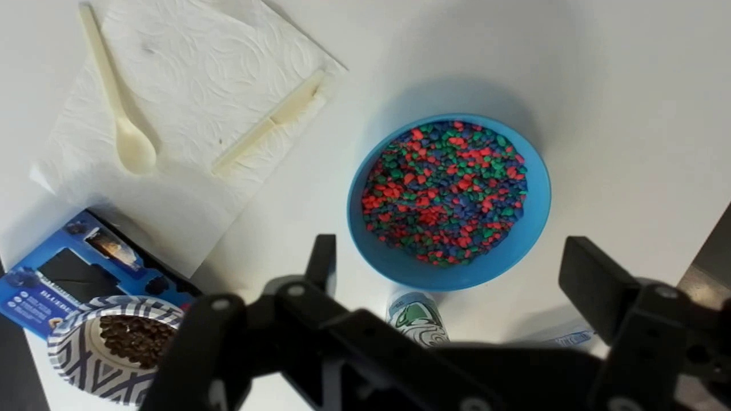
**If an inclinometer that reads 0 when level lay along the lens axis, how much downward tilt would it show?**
Approximately 61 degrees.

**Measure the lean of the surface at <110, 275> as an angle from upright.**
Approximately 59 degrees.

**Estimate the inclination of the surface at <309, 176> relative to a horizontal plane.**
Approximately 0 degrees.

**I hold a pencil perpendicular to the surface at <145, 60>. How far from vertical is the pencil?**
Approximately 1 degree.

